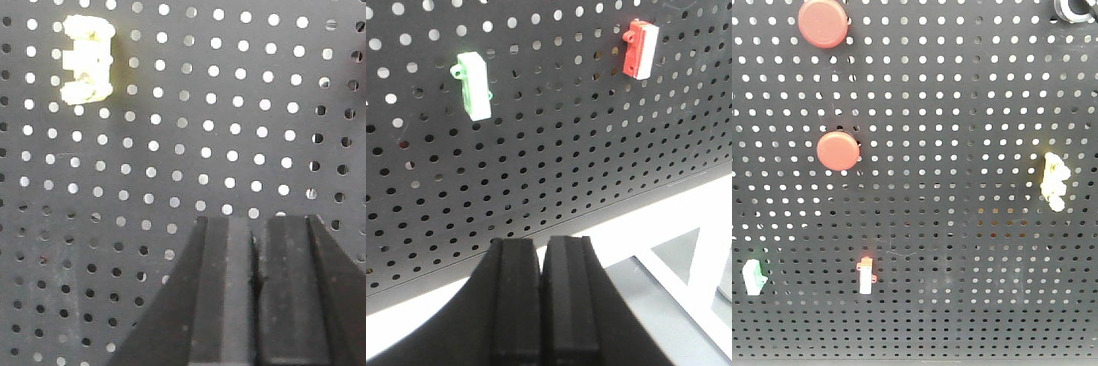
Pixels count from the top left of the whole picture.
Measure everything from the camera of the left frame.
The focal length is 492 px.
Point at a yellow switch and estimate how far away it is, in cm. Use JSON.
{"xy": [89, 58], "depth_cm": 27.4}
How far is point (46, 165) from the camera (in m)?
0.307
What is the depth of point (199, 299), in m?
0.082
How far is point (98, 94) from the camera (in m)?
0.278
